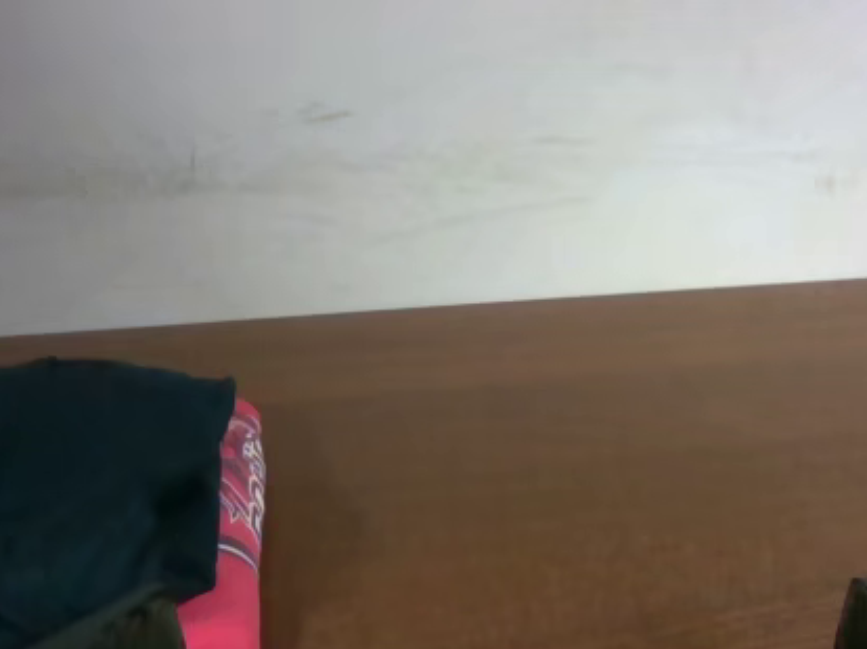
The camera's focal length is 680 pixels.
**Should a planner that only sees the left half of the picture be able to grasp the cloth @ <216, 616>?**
yes

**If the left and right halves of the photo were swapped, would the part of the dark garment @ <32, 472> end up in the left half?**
no

